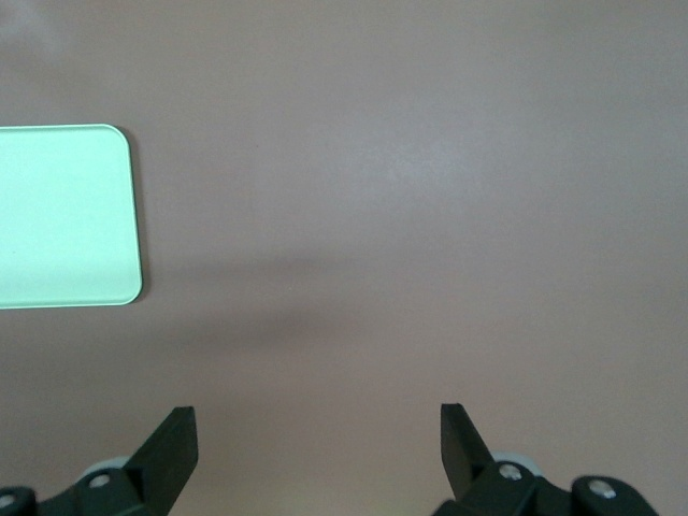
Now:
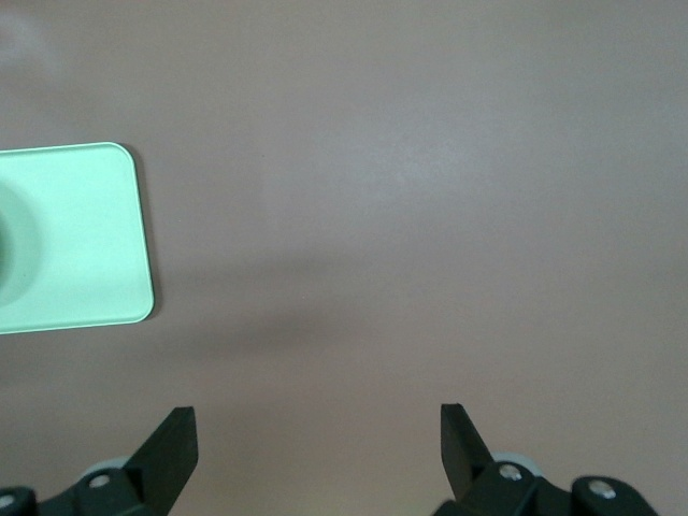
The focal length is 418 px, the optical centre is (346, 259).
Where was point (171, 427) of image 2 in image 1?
on the gripper
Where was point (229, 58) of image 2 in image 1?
[228, 47]
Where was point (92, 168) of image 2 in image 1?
[87, 149]
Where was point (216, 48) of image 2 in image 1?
[216, 37]
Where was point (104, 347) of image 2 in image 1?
[90, 329]
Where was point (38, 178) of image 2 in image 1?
[31, 157]
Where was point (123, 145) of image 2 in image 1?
[118, 128]
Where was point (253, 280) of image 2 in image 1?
[241, 268]
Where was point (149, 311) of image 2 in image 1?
[137, 294]
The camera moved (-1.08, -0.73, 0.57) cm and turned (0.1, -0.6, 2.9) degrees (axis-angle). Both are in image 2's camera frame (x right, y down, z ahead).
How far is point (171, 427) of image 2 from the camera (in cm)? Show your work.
Match in image 1: it moves with the camera, so can't triangulate
Depth by eye ~ 13.0 cm
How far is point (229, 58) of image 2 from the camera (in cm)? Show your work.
Match in image 1: (228, 47)
Lens distortion: small
With the camera's turn undone = (228, 47) rotated by (-0.1, 0.6, -2.9) degrees = (222, 55)
Shift in x = 222 - 229 = -7 px, too small to triangulate
Depth by eye ~ 57.9 cm
